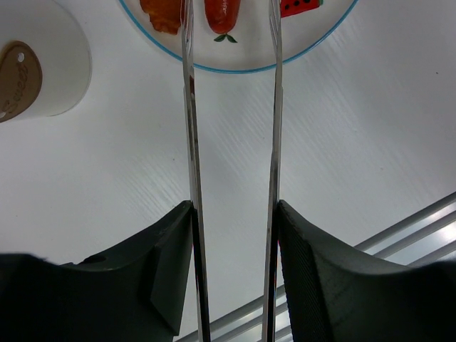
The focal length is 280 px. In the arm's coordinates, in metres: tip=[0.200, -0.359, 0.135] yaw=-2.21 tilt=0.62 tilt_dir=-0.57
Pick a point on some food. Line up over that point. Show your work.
Food: at (164, 12)
Spot straight below the gripper: (241, 159)
Error right in the picture ≈ -0.058 m
Error up in the picture ≈ 0.121 m
Picture right, in the arm's axes = (cos(yaw), sin(yaw)) = (cos(-2.21), sin(-2.21)) = (-0.597, -0.803)
Picture up, in the arm's axes = (-sin(yaw), cos(yaw)) = (0.803, -0.597)
Move = error right × picture right + error up × picture up = -0.058 × (-0.597, -0.803) + 0.121 × (0.803, -0.597) = (0.132, -0.026) m
Target = tip + move = (0.200, -0.359) + (0.132, -0.026) = (0.332, -0.385) m
Distance to move = √(0.132² + (-0.026)²) = 0.135 m
Already lined up (within 0.02 m)? 0.135 ≥ 0.02, so no
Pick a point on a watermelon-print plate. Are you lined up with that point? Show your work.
Watermelon-print plate: at (251, 55)
Spot straight below the gripper: (241, 159)
Error right in the picture ≈ 0.008 m
Error up in the picture ≈ 0.091 m
Picture right, in the arm's axes = (cos(yaw), sin(yaw)) = (cos(-2.21), sin(-2.21)) = (-0.597, -0.803)
Picture up, in the arm's axes = (-sin(yaw), cos(yaw)) = (0.803, -0.597)
Move = error right × picture right + error up × picture up = 0.008 × (-0.597, -0.803) + 0.091 × (0.803, -0.597) = (0.068, -0.061) m
Target = tip + move = (0.200, -0.359) + (0.068, -0.061) = (0.268, -0.420) m
Distance to move = √(0.068² + (-0.061)²) = 0.091 m
Lined up (within 0.02 m)? 0.091 ≥ 0.02, so no
